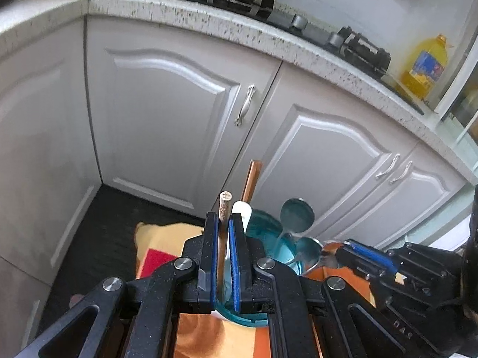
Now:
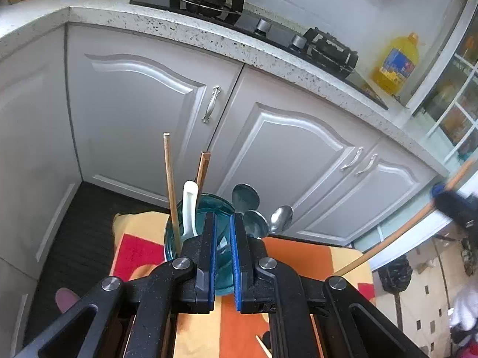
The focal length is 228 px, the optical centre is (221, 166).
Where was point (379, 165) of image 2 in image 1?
[412, 172]
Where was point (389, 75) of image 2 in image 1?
[419, 78]
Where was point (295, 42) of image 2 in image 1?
[332, 41]
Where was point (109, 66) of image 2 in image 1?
[133, 61]
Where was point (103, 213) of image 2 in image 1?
[123, 219]
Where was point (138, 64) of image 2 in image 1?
[165, 60]
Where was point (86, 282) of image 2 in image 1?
hidden
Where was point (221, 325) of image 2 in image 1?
[254, 352]
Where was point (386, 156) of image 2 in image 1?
[421, 163]
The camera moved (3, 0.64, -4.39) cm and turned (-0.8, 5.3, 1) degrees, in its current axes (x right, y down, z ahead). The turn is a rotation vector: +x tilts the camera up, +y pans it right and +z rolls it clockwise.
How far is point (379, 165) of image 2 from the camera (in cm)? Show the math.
Match in image 1: (412, 172)
Lens distortion: too large to triangulate
Estimated depth: about 62.0 cm
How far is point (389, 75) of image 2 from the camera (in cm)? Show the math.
Match in image 1: (419, 78)
Lens distortion: too large to triangulate
Estimated depth: about 76.8 cm
